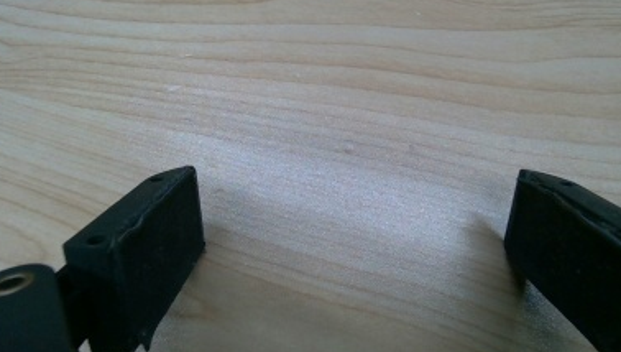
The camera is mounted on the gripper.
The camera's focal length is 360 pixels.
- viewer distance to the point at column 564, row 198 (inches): 2.8
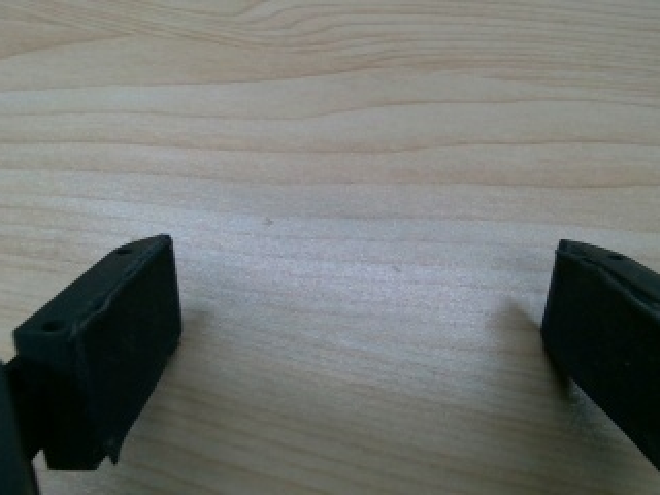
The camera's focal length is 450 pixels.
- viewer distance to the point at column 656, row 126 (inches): 5.1
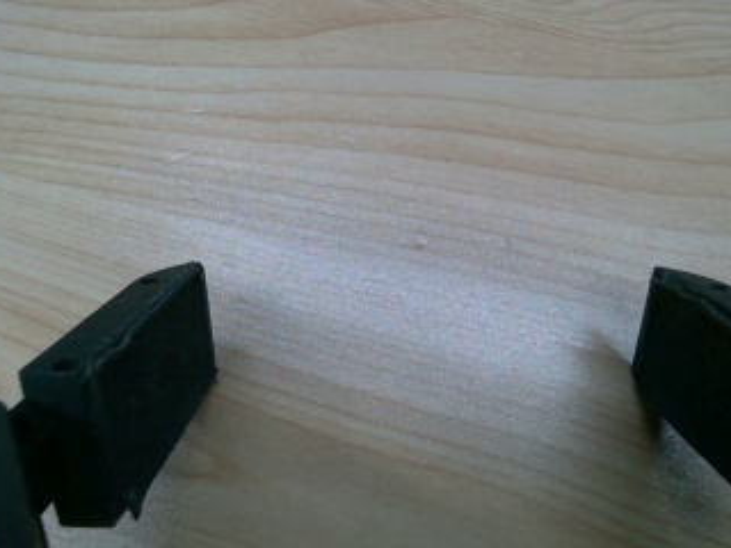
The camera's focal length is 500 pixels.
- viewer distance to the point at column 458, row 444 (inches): 3.6
